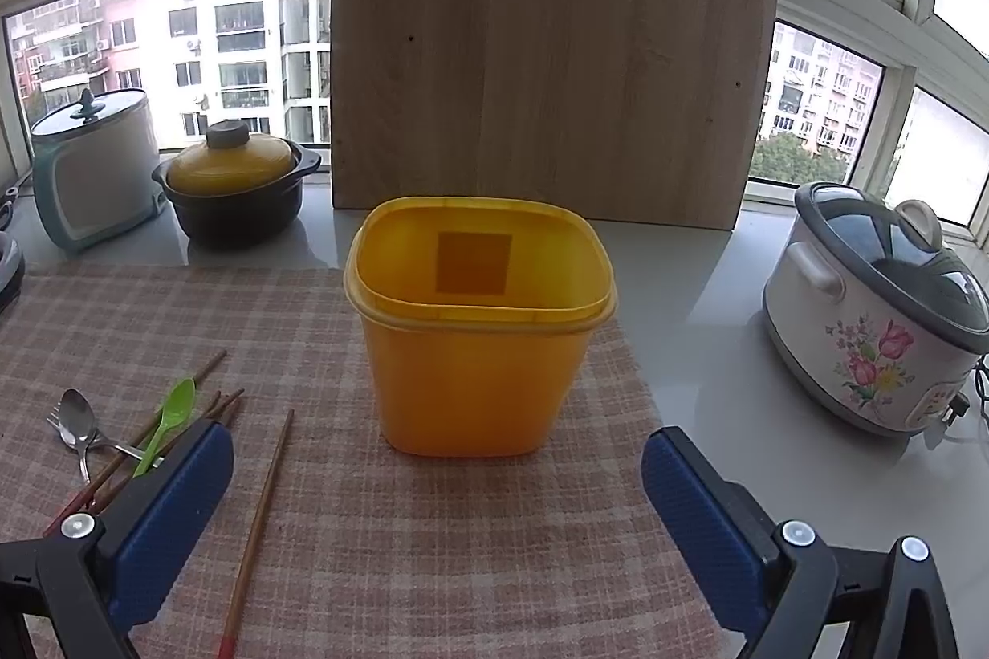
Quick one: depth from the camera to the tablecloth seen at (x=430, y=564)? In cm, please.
roughly 26.0 cm
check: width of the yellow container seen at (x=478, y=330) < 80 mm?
no
